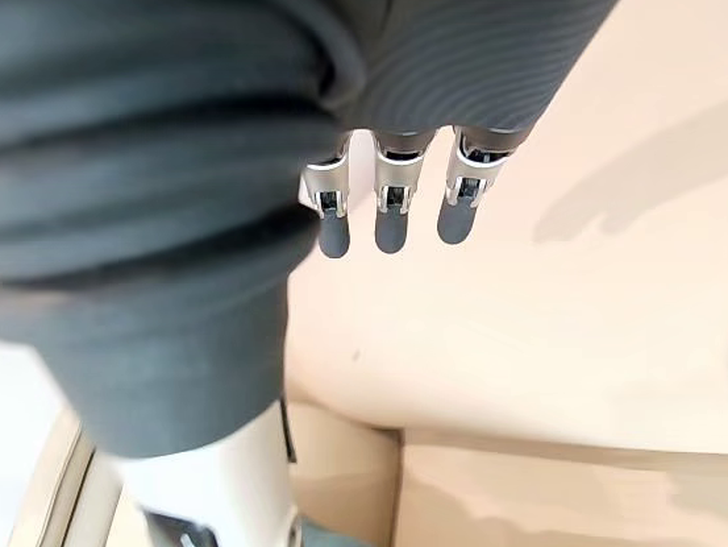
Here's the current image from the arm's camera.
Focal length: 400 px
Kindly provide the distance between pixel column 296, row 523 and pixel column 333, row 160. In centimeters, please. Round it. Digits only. 10
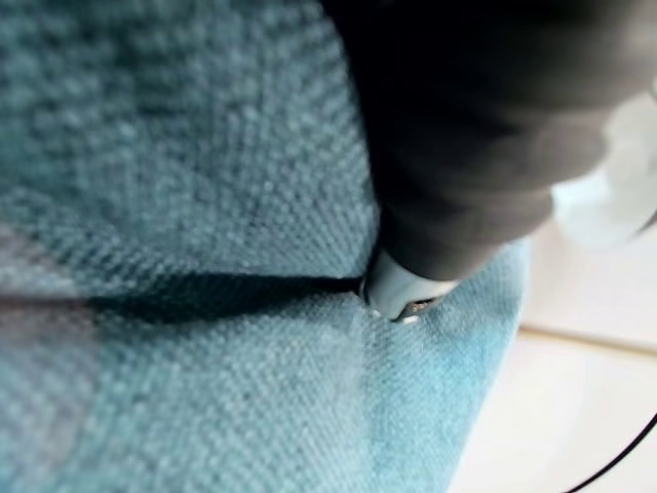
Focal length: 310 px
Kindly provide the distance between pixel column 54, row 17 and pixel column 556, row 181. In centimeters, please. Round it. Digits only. 8
